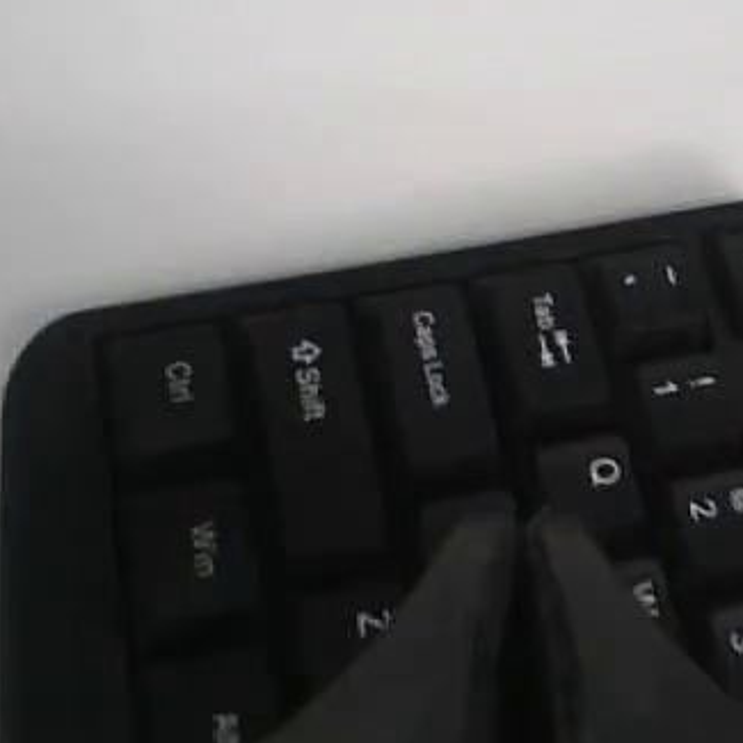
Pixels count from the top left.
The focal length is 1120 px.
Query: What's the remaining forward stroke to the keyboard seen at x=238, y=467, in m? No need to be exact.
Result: 0.05
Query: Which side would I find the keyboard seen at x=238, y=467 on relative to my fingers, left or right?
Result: left
